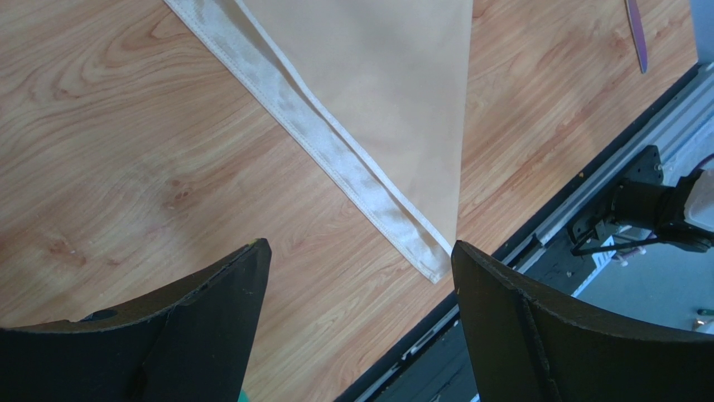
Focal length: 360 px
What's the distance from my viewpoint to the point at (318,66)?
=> 318 mm
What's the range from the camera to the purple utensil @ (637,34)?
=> 480 mm
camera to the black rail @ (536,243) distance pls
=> 481 mm
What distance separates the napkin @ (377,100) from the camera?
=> 347 mm
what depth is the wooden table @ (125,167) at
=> 273 mm
